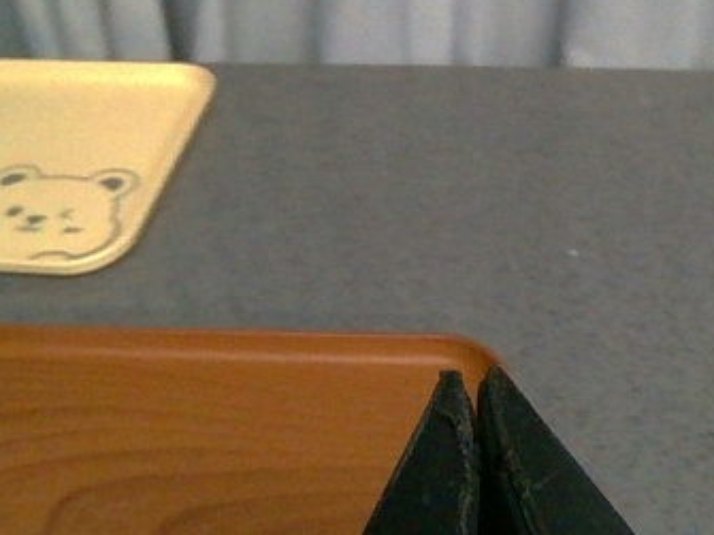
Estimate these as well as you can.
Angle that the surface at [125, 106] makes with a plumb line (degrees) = 90
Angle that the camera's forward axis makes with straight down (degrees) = 49
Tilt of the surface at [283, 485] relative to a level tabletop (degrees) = 1
